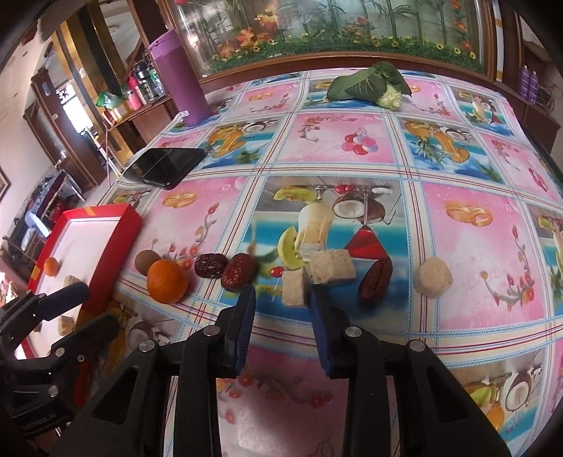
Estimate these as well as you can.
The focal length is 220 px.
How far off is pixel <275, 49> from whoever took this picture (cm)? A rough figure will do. 85 cm.
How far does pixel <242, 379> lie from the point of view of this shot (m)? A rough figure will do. 0.10 m.
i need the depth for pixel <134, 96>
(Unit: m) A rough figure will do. 1.11 m.
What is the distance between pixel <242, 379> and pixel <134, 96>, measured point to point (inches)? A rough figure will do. 74 in.
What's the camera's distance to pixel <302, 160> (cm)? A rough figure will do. 21 cm.
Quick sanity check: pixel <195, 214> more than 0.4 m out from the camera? No.
